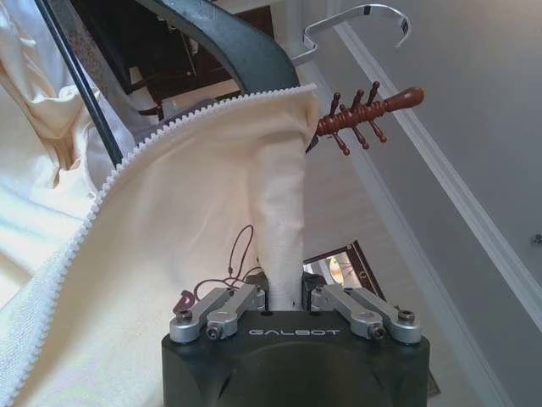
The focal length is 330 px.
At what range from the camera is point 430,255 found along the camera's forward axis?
3.401 meters

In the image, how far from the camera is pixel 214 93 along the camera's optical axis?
17.505 feet

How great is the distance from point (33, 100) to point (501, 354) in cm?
353.7

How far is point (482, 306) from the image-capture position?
279.9cm

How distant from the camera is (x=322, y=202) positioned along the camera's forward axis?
12.908 feet

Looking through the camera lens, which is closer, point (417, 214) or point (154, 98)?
point (417, 214)

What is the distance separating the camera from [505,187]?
7.633 feet

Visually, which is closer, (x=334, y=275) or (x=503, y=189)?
(x=503, y=189)

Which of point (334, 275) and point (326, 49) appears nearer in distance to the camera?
point (334, 275)

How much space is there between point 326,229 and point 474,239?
1512mm

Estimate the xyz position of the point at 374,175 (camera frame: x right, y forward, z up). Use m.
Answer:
(1.301, 4.029, 0.373)

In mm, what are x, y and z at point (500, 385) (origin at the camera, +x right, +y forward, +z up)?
(2049, 2906, -1583)

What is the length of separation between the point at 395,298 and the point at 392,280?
21.1 centimetres

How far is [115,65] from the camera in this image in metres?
3.248

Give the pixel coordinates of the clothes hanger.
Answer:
(234, 41)

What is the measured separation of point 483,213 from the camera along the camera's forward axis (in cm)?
259.9

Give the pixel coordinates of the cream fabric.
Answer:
[212,211]

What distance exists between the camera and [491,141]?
7.603ft

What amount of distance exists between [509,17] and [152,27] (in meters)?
3.003
